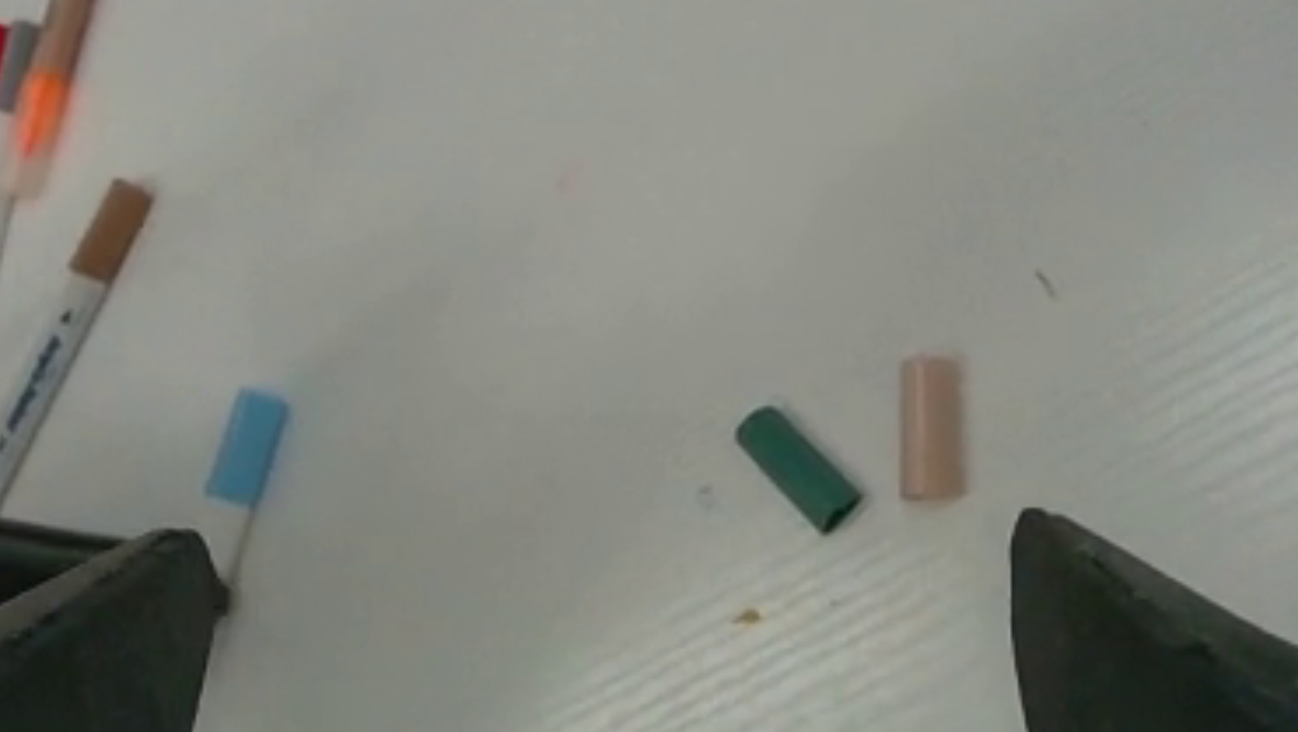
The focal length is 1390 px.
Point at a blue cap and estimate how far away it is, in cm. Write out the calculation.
Pixel: (253, 422)
Edge pixels: (229, 504), (267, 394)
Apparent size = √((267 − 229)² + (504 − 394)²) = 116 px
Real size ≈ 3.2 cm
Distance = focal length × real size / apparent size = 1390 × 3.2 / 116 = 38.3 cm
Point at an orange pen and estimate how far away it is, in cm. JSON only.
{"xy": [43, 96], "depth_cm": 43.1}
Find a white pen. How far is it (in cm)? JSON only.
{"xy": [124, 211], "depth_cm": 41.0}
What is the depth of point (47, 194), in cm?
43.2
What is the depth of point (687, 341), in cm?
33.2
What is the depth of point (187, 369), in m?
0.396
